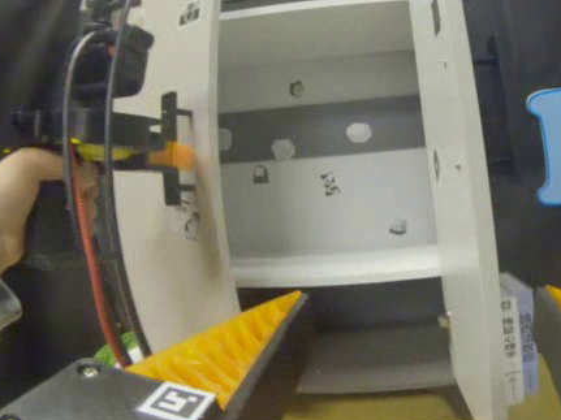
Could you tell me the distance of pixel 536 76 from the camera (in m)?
0.751

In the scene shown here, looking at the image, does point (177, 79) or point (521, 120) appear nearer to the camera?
point (177, 79)

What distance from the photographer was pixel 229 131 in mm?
886

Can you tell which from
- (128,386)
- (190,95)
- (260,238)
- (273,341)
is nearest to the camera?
(128,386)

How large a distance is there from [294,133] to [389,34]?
30.2cm

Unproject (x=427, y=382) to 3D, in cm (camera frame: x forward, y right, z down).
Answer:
(61.3, 21.1, 33.9)

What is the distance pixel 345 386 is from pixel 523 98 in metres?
0.779

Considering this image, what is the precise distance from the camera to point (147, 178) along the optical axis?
0.497 m

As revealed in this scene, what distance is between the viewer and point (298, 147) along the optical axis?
0.848 meters

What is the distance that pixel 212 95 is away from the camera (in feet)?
1.331

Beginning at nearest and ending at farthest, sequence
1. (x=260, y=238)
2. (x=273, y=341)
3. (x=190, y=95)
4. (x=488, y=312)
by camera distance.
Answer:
(x=273, y=341) < (x=488, y=312) < (x=190, y=95) < (x=260, y=238)

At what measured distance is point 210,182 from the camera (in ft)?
1.333

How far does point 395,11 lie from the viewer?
0.546 metres

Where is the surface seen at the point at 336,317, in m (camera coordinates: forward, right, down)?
(0.934, 0.113, 0.285)

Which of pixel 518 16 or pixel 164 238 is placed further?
pixel 518 16

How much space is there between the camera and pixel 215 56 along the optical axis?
40.7cm

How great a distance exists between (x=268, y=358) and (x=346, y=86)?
764 millimetres

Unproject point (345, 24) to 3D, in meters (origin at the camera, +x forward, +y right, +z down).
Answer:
(0.601, 0.092, -0.337)

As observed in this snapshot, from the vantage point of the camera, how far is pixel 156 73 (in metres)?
0.475

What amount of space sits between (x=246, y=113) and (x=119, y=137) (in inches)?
24.88

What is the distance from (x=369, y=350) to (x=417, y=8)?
2.337ft

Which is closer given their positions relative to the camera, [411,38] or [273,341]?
[273,341]

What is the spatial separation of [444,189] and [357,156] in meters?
0.423
